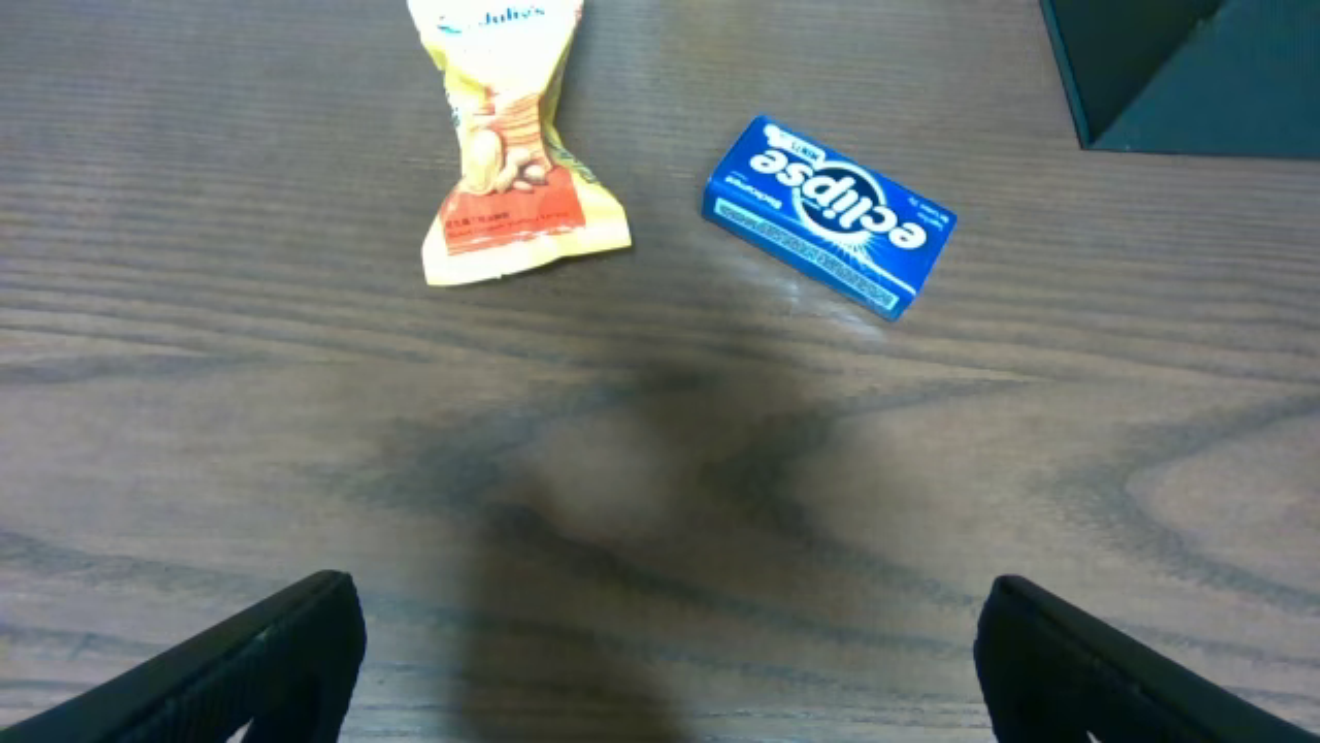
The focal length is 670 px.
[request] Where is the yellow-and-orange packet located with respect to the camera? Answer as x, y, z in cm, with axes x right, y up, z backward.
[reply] (-4.3, 5.0, -21.0)
